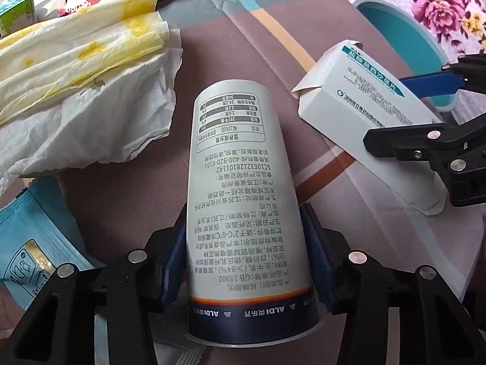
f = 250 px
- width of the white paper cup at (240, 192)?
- 4.4 centimeters
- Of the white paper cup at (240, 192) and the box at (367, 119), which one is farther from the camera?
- The box
